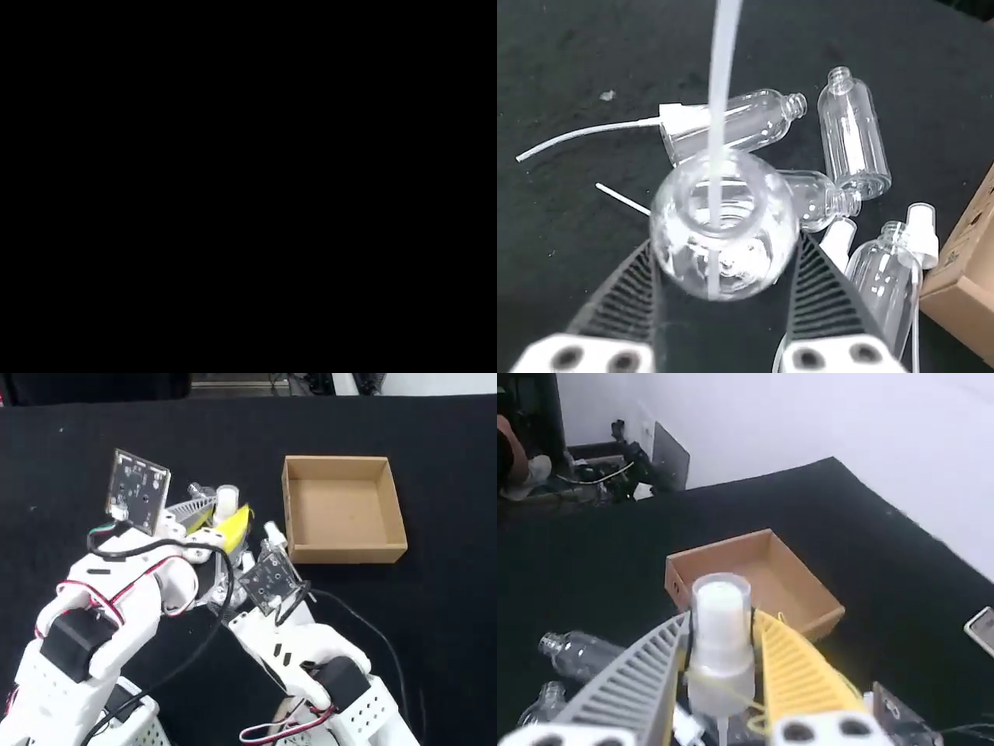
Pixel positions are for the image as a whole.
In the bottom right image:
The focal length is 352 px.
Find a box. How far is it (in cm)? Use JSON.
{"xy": [718, 549], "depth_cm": 47.7}
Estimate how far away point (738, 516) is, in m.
0.59
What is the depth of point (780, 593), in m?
0.49
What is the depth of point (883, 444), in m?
0.70
